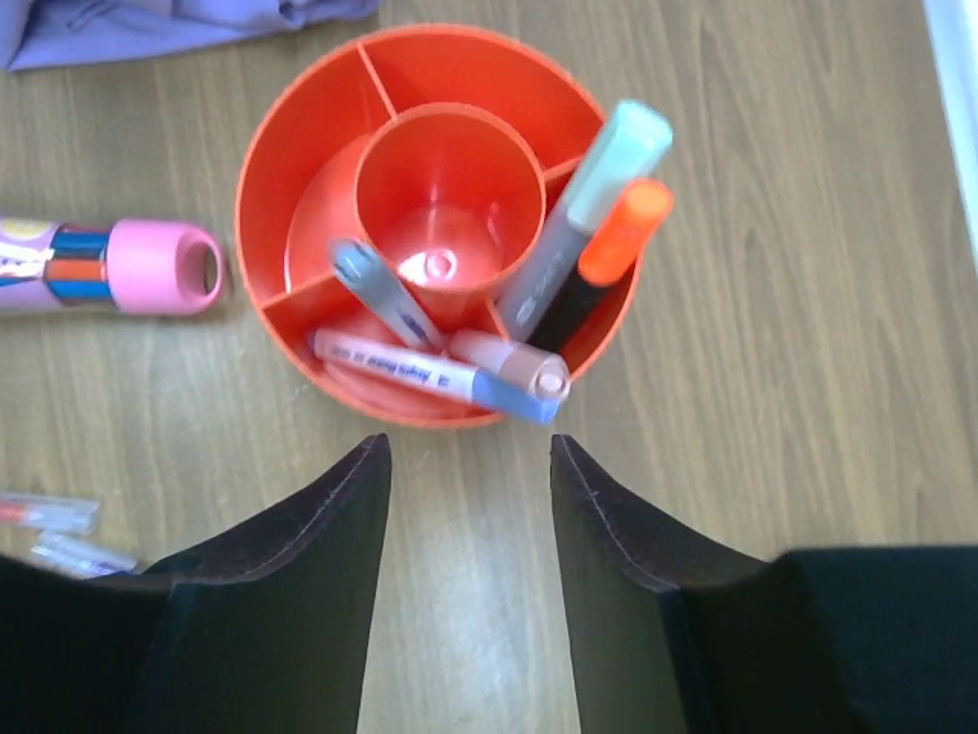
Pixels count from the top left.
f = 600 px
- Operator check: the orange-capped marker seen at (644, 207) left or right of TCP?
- Right.
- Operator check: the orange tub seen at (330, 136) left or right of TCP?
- Left.
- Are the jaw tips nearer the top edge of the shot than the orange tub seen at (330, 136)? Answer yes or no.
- No.
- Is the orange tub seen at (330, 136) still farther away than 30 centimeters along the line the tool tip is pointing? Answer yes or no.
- No.
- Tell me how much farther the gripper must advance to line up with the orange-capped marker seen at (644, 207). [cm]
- Approx. 8.8 centimeters.
